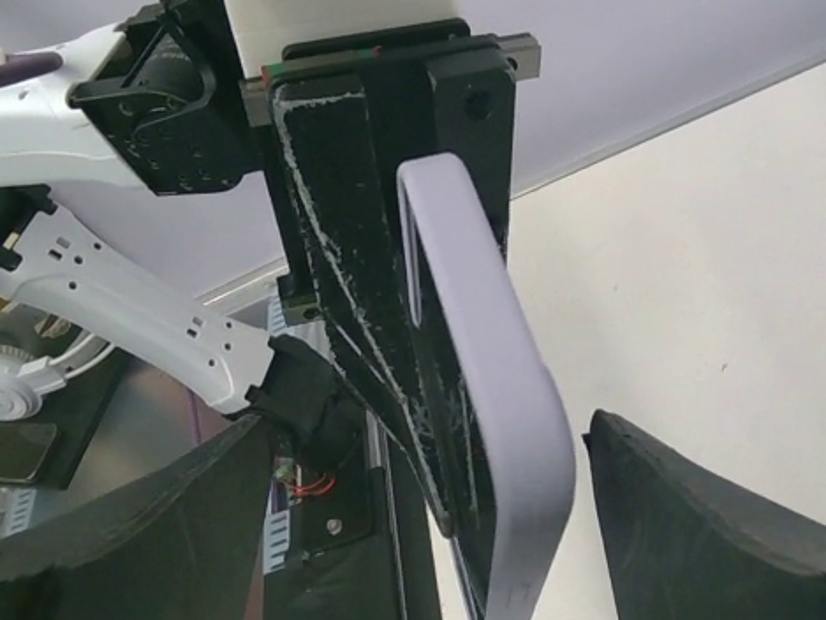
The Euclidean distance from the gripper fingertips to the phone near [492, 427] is 5.3 cm.
